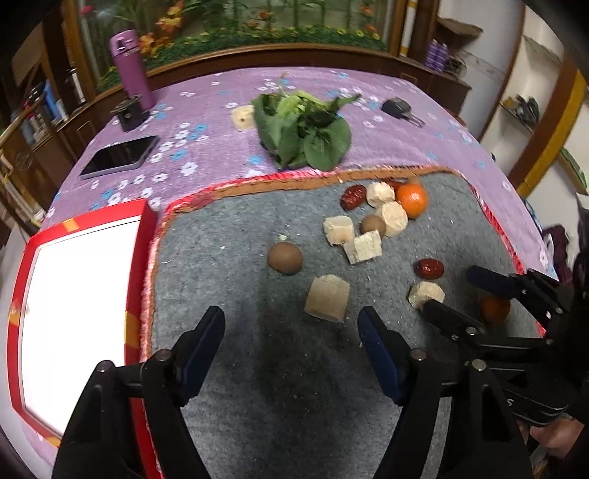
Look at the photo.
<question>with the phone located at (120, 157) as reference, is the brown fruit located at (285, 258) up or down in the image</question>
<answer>Down.</answer>
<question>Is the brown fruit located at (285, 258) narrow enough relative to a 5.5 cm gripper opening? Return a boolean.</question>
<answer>True</answer>
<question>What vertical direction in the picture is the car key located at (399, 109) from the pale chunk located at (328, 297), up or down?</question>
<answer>Up.</answer>
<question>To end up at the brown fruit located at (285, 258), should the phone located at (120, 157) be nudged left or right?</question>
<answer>Right.</answer>
